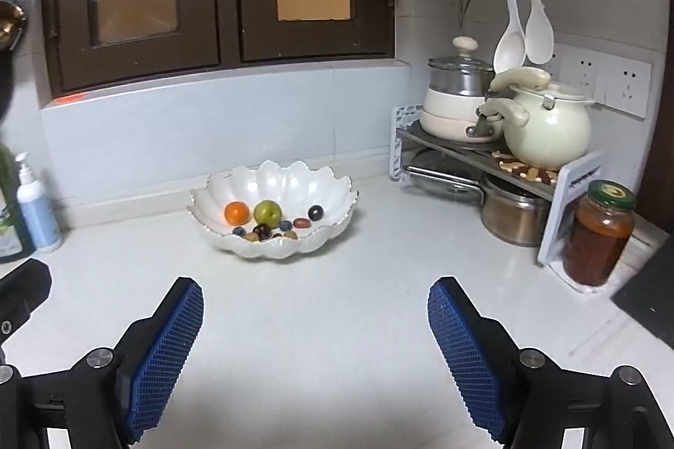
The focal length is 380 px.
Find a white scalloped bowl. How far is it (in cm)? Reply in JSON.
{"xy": [274, 187], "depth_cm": 73.9}
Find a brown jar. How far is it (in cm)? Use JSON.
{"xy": [602, 232], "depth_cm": 41.1}
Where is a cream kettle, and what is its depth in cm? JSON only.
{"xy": [544, 126], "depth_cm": 49.2}
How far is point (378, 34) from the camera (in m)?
0.818
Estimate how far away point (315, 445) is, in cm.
28.9
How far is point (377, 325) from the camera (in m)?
0.438
